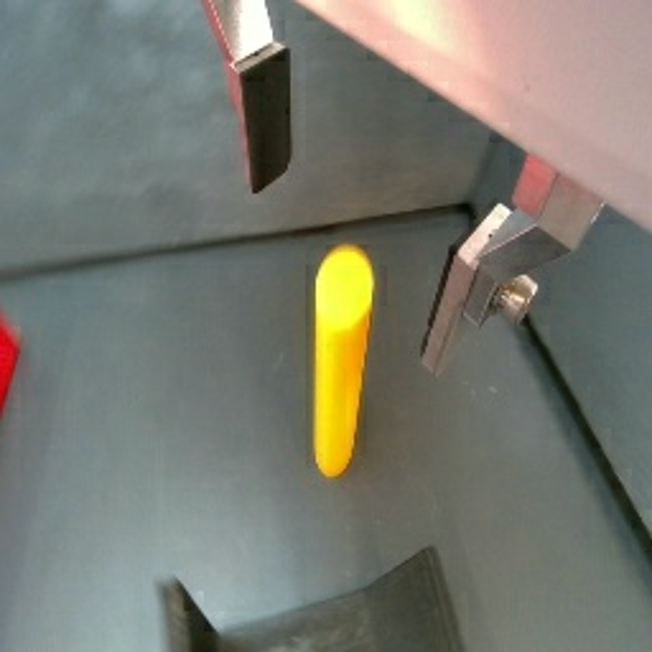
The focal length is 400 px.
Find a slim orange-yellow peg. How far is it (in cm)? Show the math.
Pixel: (345, 278)
Endpoints: (317, 359), (363, 361)
Span in the image = √((363 - 317)² + (361 - 359)²) = 46 px
Actual span ≈ 1.9 cm
Depth = focal length · actual span / span in the image = 400 · 1.9 / 46 = 16.5 cm
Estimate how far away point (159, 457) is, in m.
0.231
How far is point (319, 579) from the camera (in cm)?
20.0
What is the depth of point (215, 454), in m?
0.233
